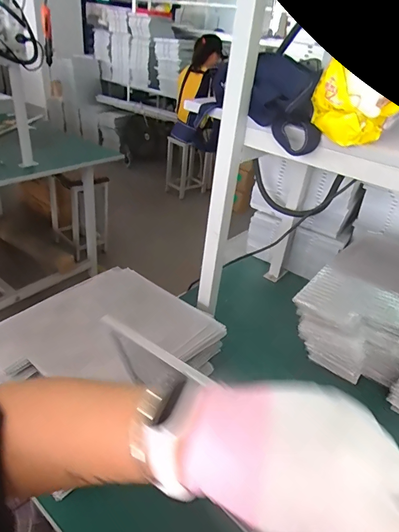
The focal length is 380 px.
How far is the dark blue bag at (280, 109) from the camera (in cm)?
54.0
